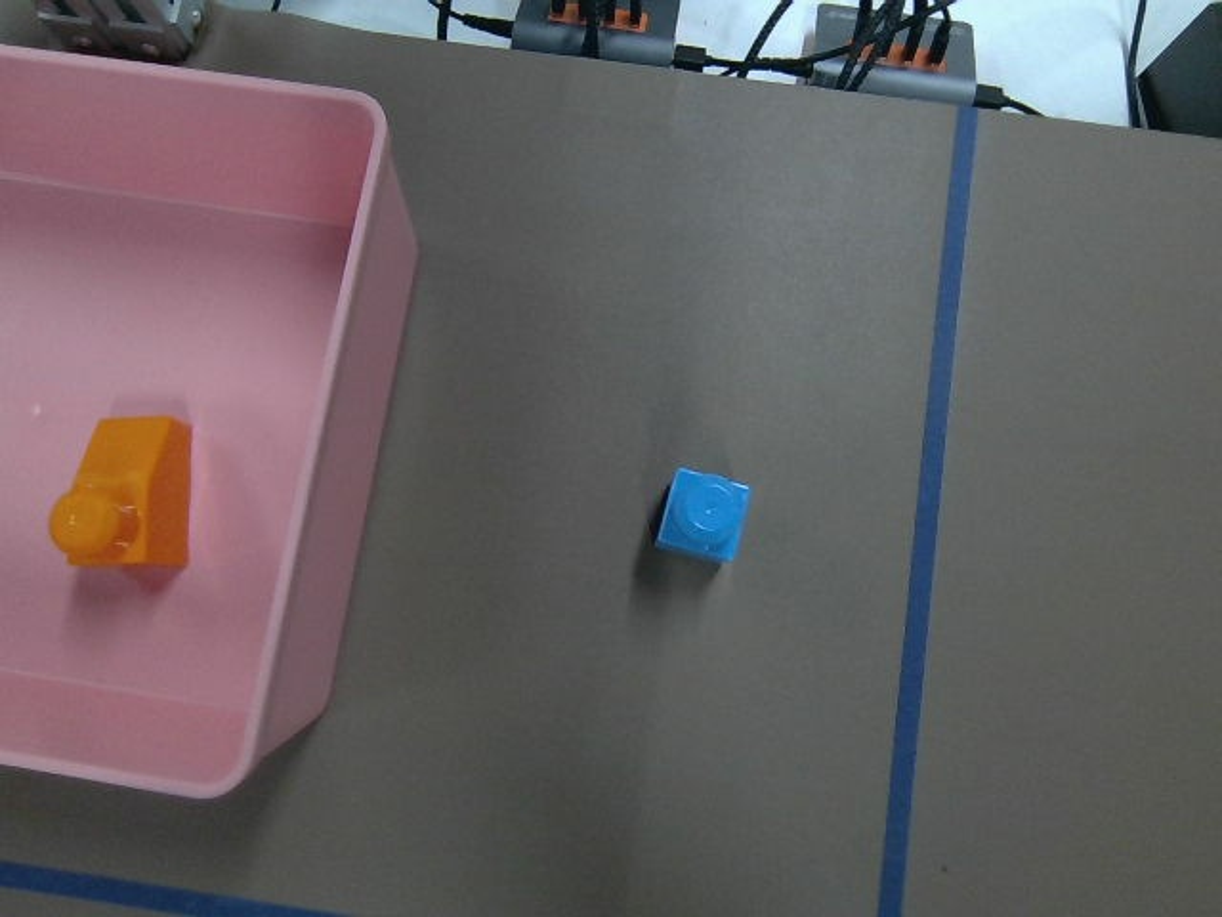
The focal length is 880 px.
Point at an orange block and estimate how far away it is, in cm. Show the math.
Location: (125, 511)
Endpoints: (71, 490), (189, 490)
Apparent size = 189 - 71 = 118 px
Actual size ≈ 4.9 cm
Depth = focal length × actual size / apparent size = 880 × 4.9 / 118 = 36.5 cm
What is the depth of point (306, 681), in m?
0.333
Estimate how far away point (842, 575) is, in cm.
38.7
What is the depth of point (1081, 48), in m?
0.548
